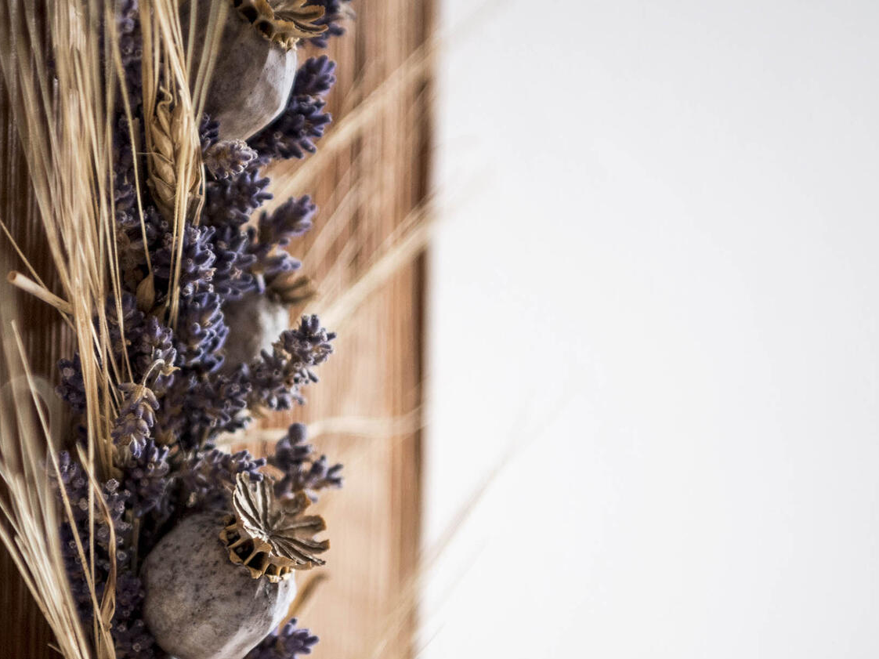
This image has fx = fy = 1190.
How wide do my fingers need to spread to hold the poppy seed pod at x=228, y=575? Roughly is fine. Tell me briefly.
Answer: Around 3 cm, I'd say.
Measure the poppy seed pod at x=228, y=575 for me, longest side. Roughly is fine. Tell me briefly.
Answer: About 5 cm, I think.
